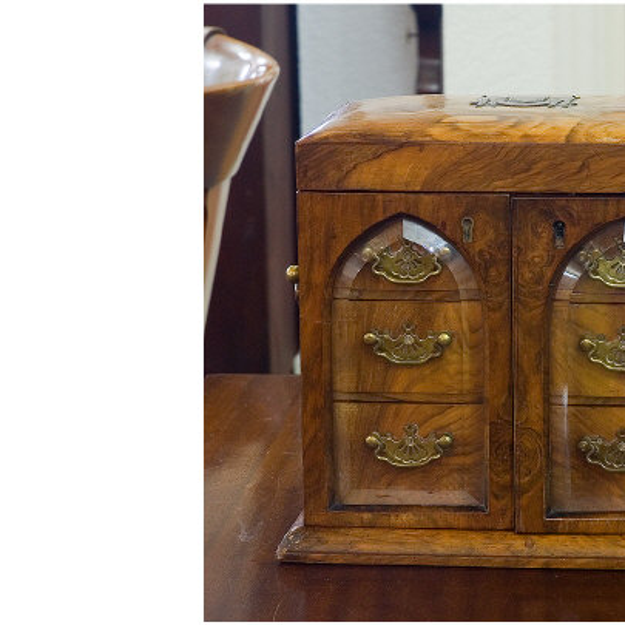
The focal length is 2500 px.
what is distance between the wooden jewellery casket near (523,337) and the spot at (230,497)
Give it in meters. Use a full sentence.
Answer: Going straight from the wooden jewellery casket near (523,337) to the spot at (230,497) covers 0.3 m.
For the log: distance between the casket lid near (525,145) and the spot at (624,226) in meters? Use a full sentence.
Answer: As the crow flies, the casket lid near (525,145) to the spot at (624,226) is 0.1 m.
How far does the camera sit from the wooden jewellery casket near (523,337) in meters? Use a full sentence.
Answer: Relative to the camera, the wooden jewellery casket near (523,337) sits at a depth of 1.8 m.
